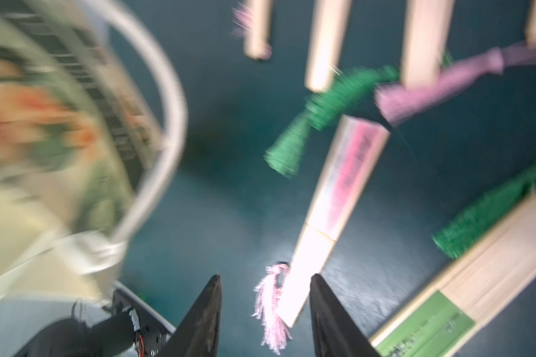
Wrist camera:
Prompt: Which way to the pink fan at pixel column 343, row 178 from the tool tip, left or right?
Response: right

Prompt: How far in front of the tool tip does the pink fan at pixel column 343, row 178 sit along the gripper's pointing direction, ignoring sideways offset?
Response: 0.122 m

